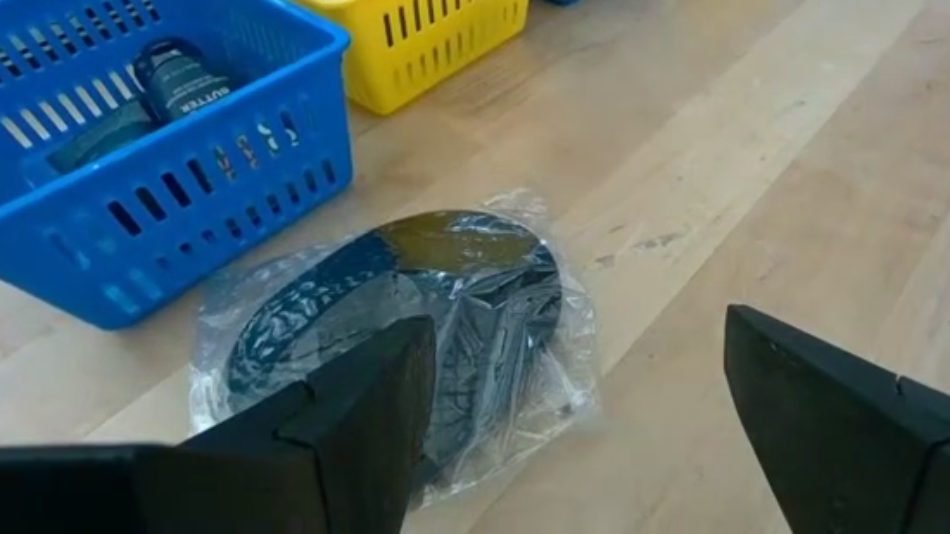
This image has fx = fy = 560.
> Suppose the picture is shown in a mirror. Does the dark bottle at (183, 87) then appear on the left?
no
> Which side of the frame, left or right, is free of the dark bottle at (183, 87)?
right
